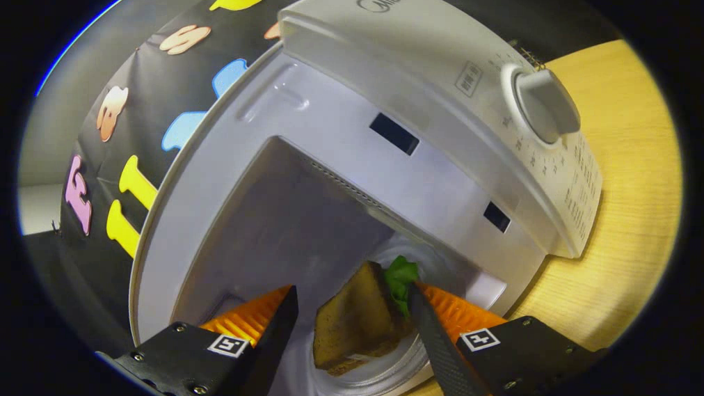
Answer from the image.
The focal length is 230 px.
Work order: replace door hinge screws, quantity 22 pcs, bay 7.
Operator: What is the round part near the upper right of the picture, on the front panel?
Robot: It is a white control knob.
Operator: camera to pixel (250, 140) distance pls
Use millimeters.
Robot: 84 millimeters
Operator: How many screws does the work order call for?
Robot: The work order calls for 22 screws.
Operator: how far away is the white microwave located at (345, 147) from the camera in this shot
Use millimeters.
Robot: 93 millimeters
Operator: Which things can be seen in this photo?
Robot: There is a white appliance with a dial, a brown block-shaped item, something green, a wooden surface, colourful letters on a dark wall, and two gripper fingers with orange parts.
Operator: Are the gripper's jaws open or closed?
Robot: Open
